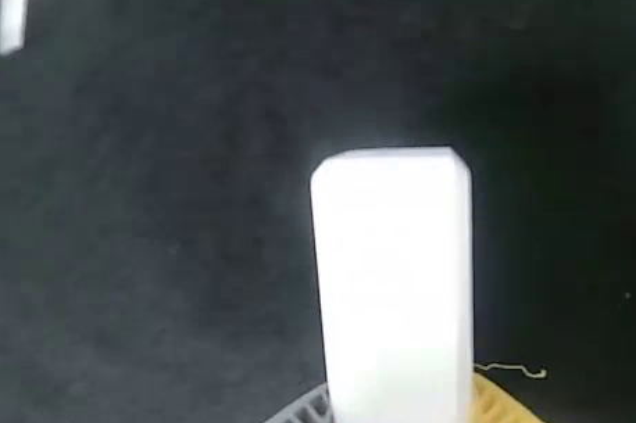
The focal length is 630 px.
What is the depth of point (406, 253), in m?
0.097
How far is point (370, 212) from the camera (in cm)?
9.5
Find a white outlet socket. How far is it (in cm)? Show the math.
Position in the image: (395, 319)
Edge pixels: (322, 328), (472, 323)
Size in pixels = √((472 − 322)² + (328 − 323)²) = 150 px
Real size ≈ 2.4 cm
Distance = focal length × real size / size in pixels = 630 × 2.4 / 150 = 10.1 cm
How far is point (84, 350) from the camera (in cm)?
15.2
